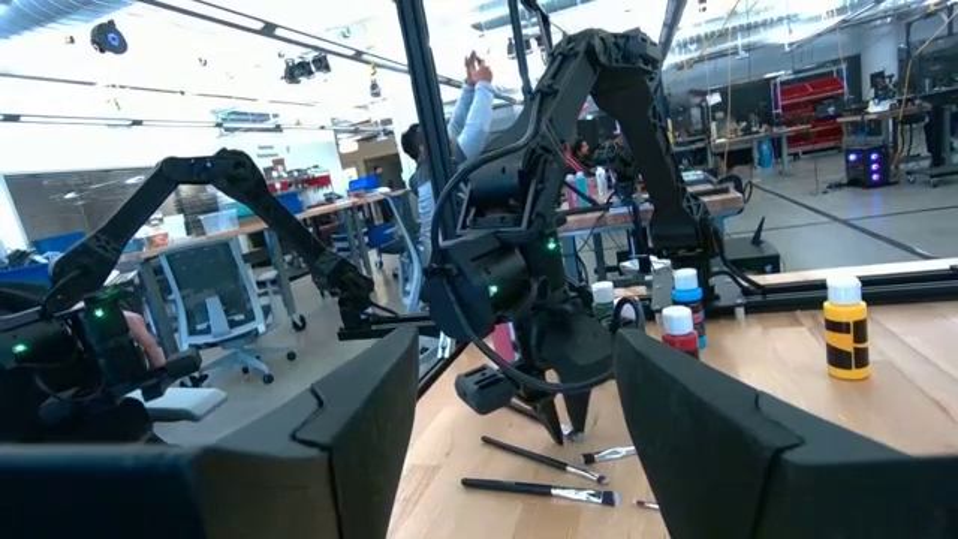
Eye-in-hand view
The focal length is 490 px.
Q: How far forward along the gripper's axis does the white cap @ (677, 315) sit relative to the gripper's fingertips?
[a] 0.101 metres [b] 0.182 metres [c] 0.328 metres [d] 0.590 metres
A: c
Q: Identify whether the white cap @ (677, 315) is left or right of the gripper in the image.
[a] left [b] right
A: b
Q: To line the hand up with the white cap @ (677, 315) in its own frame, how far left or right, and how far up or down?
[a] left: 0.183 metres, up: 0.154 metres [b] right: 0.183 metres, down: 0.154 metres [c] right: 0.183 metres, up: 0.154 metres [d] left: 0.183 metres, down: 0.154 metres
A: b
